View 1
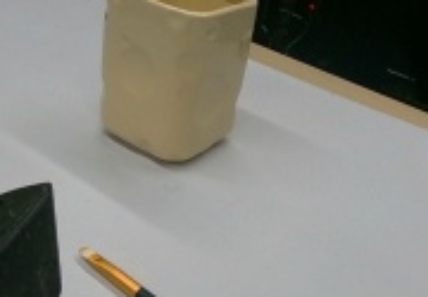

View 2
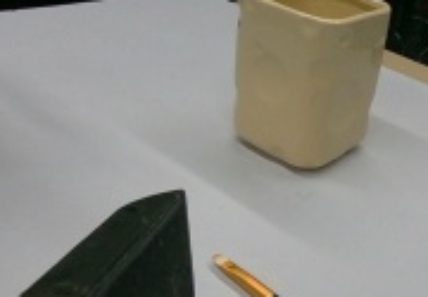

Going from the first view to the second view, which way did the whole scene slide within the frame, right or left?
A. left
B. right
B
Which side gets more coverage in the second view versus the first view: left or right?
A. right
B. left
B
